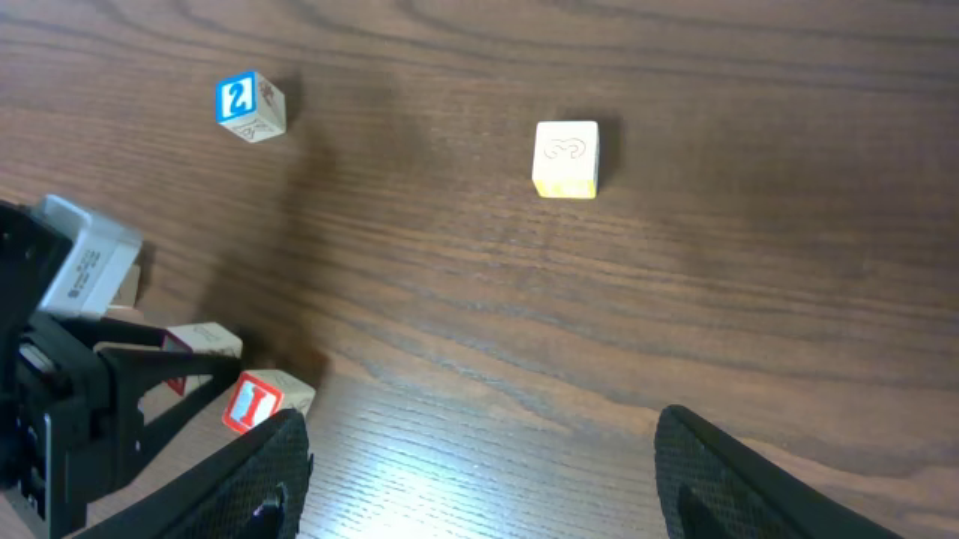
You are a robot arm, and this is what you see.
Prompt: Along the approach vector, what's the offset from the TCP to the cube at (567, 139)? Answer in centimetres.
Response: 17.0 centimetres

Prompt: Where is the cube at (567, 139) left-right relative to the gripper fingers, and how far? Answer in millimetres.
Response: Right: 44 millimetres

